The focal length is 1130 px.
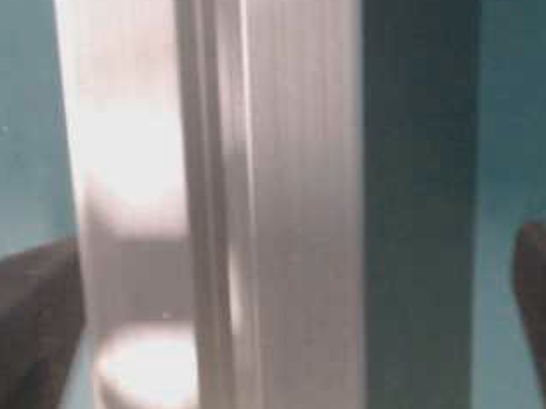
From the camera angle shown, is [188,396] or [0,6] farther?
[0,6]

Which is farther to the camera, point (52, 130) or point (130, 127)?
point (52, 130)

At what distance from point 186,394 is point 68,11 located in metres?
0.04

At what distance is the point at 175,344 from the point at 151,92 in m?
0.03

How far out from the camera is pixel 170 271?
0.372 feet

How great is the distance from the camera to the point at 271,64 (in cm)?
10.8

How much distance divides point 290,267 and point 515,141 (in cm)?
6.8

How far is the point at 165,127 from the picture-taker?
0.361 ft

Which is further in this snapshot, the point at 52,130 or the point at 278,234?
the point at 52,130

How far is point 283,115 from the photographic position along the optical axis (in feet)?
0.36

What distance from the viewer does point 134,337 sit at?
4.70 inches

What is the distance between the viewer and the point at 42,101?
0.563 feet

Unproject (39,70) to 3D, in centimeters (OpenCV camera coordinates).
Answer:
(-3.5, -2.0, 17.0)

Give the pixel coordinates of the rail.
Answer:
[222, 155]

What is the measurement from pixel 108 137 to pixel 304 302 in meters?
0.03

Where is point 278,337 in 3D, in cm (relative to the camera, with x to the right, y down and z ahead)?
(0.1, 1.4, 11.5)

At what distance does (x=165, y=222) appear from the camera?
112mm

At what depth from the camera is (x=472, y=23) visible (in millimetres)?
163
